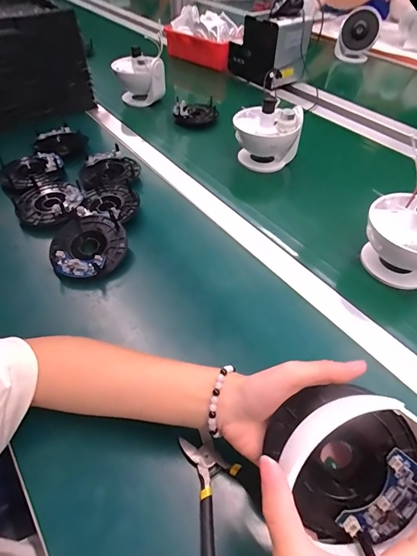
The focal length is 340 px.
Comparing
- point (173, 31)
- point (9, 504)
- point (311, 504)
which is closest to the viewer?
point (311, 504)

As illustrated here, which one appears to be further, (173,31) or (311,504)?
(173,31)

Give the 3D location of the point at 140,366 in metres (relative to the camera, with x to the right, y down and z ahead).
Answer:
(-0.057, 0.074, 0.284)

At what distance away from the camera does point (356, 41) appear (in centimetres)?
100.8

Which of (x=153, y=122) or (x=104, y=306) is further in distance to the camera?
(x=153, y=122)

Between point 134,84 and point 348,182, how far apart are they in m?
0.61

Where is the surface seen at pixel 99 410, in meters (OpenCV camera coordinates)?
(-0.095, 0.116, 0.298)

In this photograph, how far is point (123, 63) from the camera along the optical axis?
0.75m

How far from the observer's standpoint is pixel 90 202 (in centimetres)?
52.6

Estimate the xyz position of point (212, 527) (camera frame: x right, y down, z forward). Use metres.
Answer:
(0.003, 0.198, 0.270)

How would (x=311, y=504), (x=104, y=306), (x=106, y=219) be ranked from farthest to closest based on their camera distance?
(x=106, y=219)
(x=104, y=306)
(x=311, y=504)

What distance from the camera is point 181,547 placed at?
26.3 cm

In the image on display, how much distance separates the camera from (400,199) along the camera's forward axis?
0.46 meters

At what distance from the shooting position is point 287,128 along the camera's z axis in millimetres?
583

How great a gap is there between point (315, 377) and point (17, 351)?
9.65 inches

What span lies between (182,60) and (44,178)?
0.68 meters

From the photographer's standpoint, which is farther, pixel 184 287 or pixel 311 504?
pixel 184 287

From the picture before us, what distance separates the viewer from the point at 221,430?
0.871 ft

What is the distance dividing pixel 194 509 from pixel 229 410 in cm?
9.3

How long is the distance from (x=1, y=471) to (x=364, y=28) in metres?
1.50

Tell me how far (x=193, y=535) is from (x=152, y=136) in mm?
848

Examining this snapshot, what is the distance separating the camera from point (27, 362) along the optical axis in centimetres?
28.8

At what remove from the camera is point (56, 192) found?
543mm
